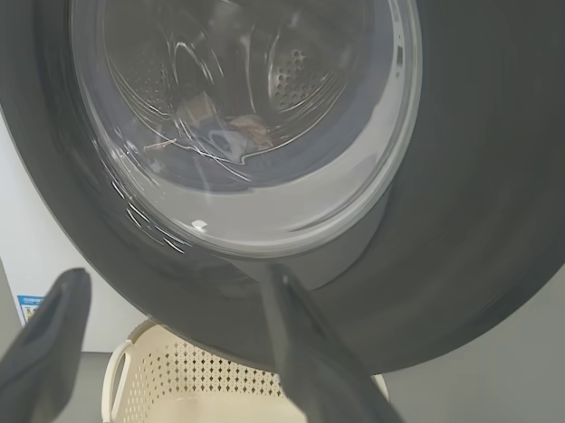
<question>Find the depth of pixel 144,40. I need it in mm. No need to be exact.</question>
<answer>447</answer>
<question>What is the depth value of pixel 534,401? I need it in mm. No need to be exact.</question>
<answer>715</answer>
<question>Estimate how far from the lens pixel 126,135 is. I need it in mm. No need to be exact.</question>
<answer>478</answer>
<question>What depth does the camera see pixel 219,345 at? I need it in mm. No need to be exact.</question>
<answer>425</answer>
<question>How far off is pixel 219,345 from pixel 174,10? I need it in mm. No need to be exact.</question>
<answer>340</answer>
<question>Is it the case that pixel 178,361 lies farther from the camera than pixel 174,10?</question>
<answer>Yes.</answer>
